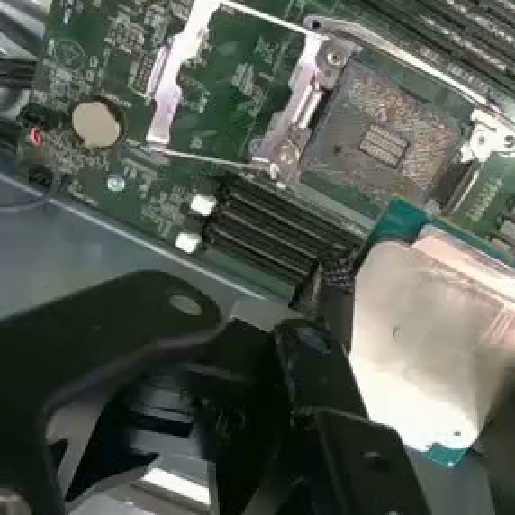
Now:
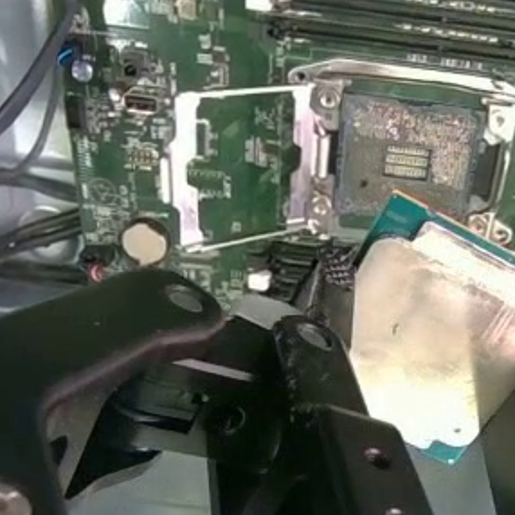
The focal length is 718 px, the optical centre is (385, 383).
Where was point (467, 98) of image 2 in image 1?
[459, 108]
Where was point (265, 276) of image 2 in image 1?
[210, 202]
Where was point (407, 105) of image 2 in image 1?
[404, 93]
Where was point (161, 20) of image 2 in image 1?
out of view
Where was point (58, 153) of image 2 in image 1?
out of view
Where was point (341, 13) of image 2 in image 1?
out of view
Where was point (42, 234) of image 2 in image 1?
out of view
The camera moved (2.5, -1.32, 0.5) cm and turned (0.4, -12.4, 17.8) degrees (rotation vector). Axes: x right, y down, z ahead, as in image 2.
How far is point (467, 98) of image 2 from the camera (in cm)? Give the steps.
Match in image 1: (459, 108)
Lens distortion: small
Without the rotation = (459, 108) rotated by (-0.4, 12.4, -17.8) degrees = (527, 70)
Disparity in x = 527 − 467 = 60 px
Pixels from centre = 527 − 385 = 142 px
Depth = (focal length × move right − pixels from centre × move ahead) / disparity = (718 × 2.5 − 142 × 0.5) / 60 = (1795 − 71) / 60 = 1724 / 60 = 28.7 cm
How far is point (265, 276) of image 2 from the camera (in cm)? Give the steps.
Match in image 1: (210, 202)
Lens distortion: small
Without the rotation = (210, 202) rotated by (-0.4, 12.4, -17.8) degrees = (322, 250)
Disparity in x = 322 − 265 = 57 px
Pixels from centre = 322 − 385 = -63 px
Depth = (focal length × move right − pixels from centre × move ahead) / disparity = (718 × 2.5 − (-63) × 0.5) / 57 = (1795 − (-31.5)) / 57 = 1826.5 / 57 = 32.0 cm
